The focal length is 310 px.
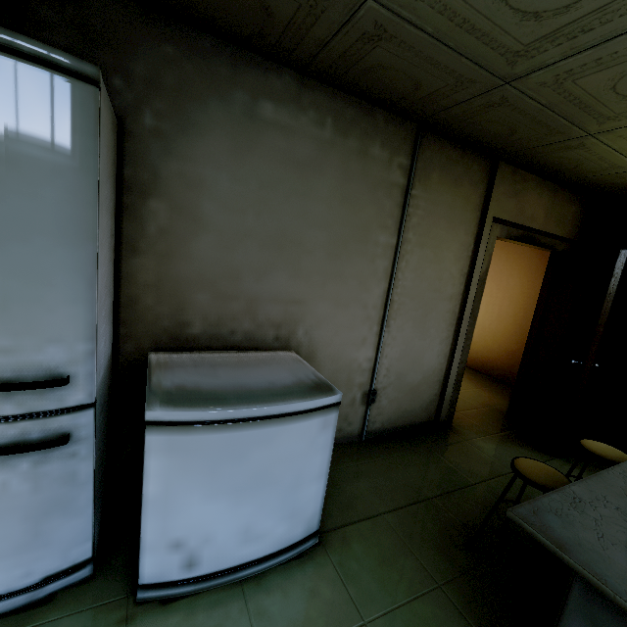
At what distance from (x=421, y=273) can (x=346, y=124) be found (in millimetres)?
1400

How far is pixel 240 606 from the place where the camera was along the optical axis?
1.49 metres

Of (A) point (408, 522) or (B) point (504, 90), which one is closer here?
(B) point (504, 90)

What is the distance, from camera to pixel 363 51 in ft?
5.69

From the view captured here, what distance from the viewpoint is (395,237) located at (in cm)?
266

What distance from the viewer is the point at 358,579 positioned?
1.69 metres

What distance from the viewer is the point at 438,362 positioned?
10.7 feet

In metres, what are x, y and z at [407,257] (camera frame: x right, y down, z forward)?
(0.83, -0.50, 2.77)

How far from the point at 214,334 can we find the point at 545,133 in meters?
2.87

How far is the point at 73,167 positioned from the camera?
1142 millimetres

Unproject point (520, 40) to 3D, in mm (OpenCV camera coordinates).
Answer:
(991, -1305, 1499)

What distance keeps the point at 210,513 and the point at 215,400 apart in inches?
21.0

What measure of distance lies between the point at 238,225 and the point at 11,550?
1.90 metres

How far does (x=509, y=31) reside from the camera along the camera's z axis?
4.78ft

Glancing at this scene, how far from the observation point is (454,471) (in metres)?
2.73

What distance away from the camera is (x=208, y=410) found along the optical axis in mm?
1338

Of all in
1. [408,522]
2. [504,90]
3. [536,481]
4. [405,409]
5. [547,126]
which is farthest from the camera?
[405,409]

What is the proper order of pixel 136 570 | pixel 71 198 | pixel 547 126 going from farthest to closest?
1. pixel 547 126
2. pixel 136 570
3. pixel 71 198

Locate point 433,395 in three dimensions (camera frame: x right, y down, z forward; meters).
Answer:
(1.28, 0.87, 3.35)

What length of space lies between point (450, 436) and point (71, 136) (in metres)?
3.73

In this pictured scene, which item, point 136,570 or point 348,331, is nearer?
point 136,570

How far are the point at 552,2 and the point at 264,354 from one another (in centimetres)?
220

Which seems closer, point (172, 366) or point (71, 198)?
point (71, 198)
